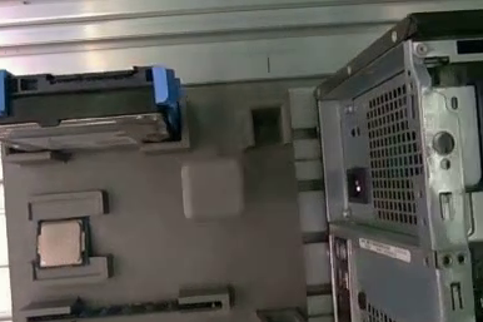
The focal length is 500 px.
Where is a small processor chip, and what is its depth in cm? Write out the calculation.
Position in the image: (61, 242)
Edge pixels: (38, 243), (85, 243)
Apparent size = 85 − 38 = 47 px
Real size ≈ 3.4 cm
Distance = focal length × real size ÷ apparent size = 500 × 3.4 ÷ 47 = 36.2 cm
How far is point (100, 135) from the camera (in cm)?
28.0
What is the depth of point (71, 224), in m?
0.36
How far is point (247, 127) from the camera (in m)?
0.34
